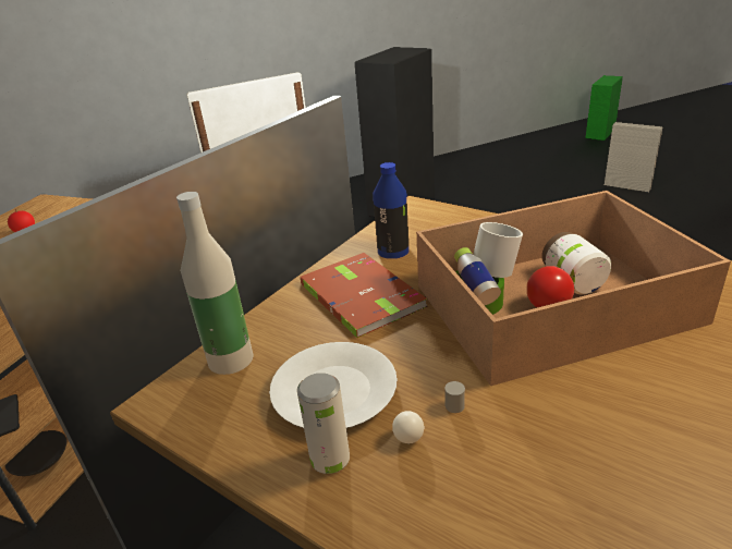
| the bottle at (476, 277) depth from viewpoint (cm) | 95 |
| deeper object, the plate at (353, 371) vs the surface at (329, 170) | surface at (329, 170) |
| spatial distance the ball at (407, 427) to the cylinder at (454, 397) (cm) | 9 |
